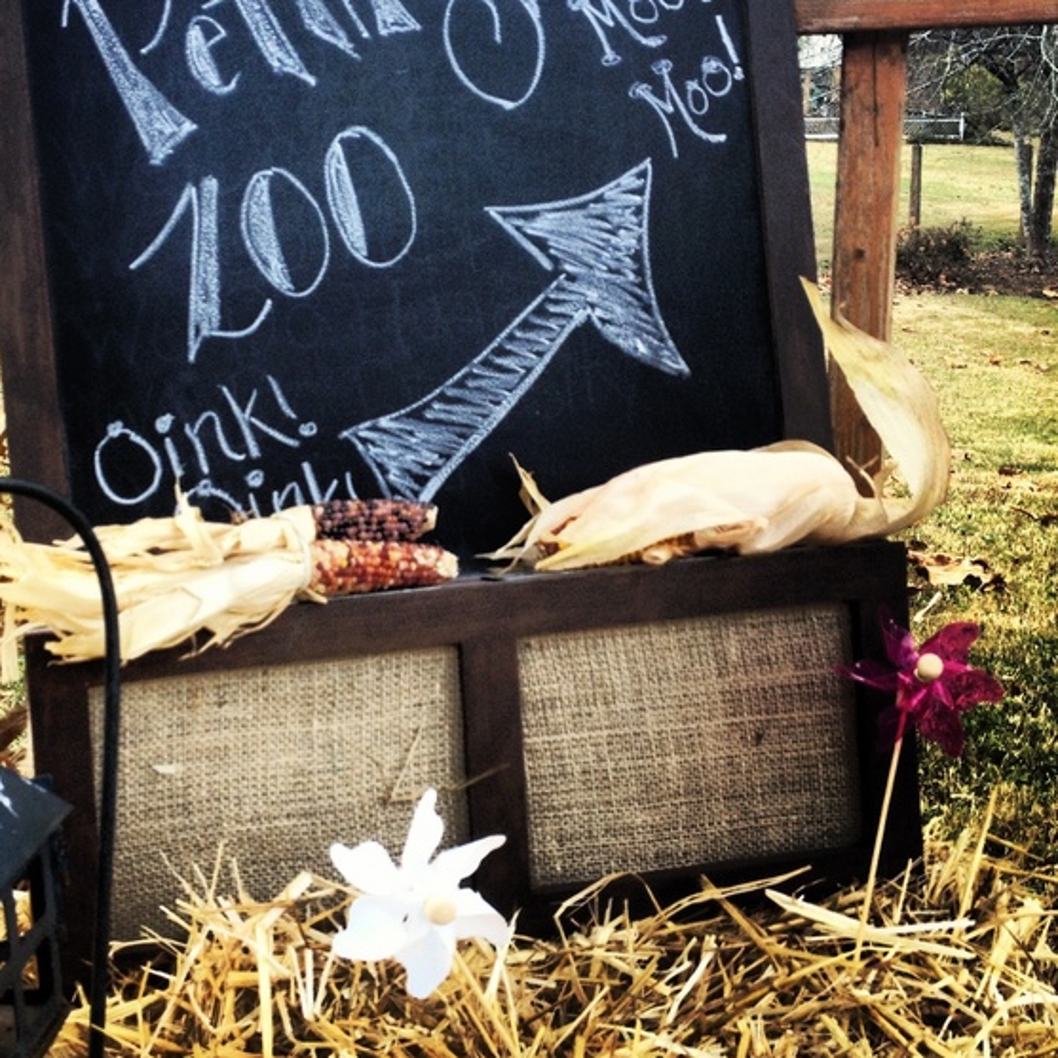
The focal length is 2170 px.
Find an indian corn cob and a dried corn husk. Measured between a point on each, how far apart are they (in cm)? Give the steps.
Indian corn cob: at (377, 566), depth ≈ 152.0 cm
Dried corn husk: at (753, 483), depth ≈ 155.5 cm
Offset across the image ≈ 27.6 cm
Depth offset = 155.5 − 152.0 = 3.5 cm
Distance = √(offset across the image² + depth offset²) = √(27.6² + 3.5²) = 27.8 cm
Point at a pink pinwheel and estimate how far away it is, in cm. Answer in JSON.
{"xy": [920, 701], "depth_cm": 150.3}
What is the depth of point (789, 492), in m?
1.54
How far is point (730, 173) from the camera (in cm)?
168.2
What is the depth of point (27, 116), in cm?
157.5
